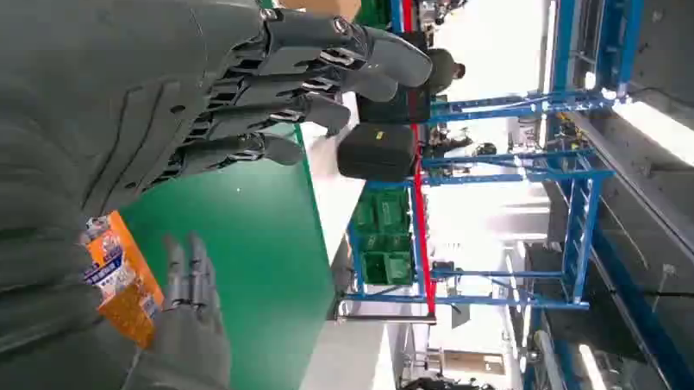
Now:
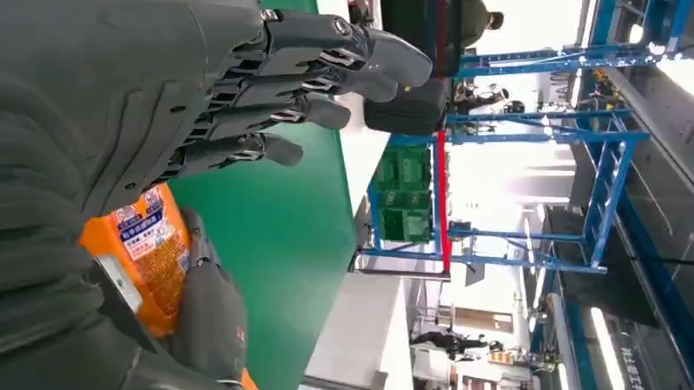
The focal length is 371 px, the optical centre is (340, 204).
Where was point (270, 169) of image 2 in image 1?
[239, 220]
